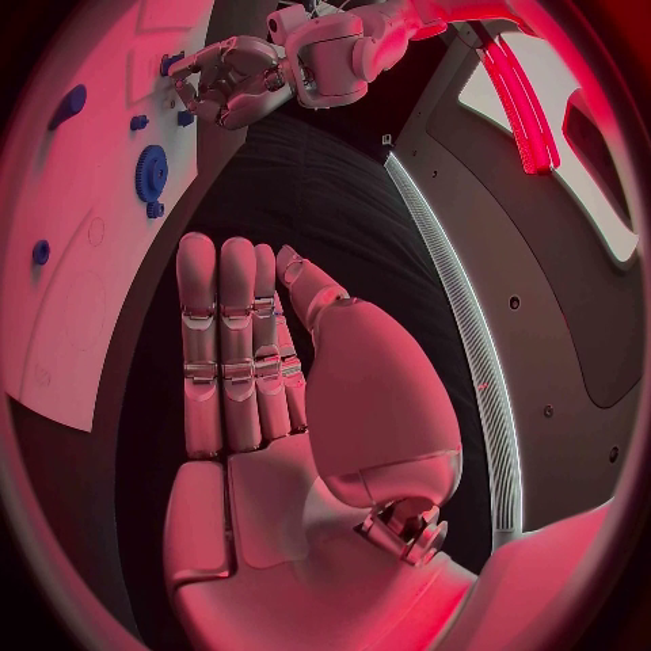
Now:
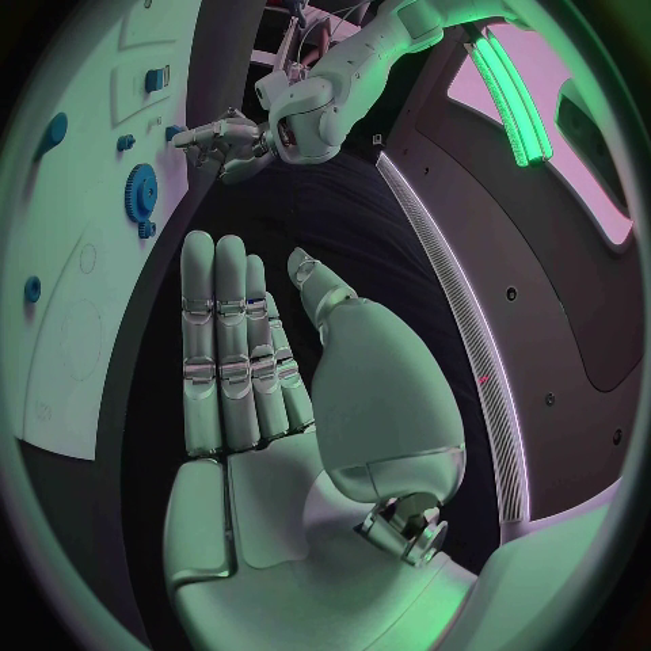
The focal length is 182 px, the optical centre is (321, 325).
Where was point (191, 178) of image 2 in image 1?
[201, 162]
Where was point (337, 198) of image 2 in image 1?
[343, 195]
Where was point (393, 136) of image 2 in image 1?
[403, 137]
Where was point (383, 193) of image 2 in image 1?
[390, 193]
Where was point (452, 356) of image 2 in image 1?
[452, 359]
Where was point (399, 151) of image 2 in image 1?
[408, 152]
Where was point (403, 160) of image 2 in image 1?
[412, 162]
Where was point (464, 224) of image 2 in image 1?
[470, 229]
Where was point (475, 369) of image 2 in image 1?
[475, 375]
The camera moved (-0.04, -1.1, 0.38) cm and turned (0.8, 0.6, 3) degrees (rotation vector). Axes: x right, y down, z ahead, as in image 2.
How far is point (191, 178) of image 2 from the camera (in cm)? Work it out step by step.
In image 1: (201, 162)
Lens distortion: too large to triangulate
Estimated depth ≈ 27.5 cm
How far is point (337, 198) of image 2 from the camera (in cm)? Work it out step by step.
In image 1: (343, 195)
Lens distortion: too large to triangulate
Estimated depth ≈ 131.5 cm
